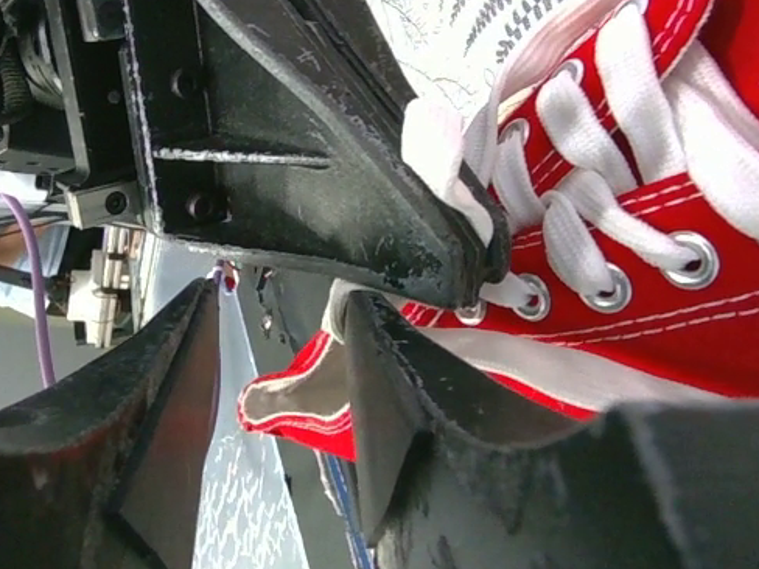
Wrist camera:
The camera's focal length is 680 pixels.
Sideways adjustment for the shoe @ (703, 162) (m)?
0.068 metres to the right, approximately.
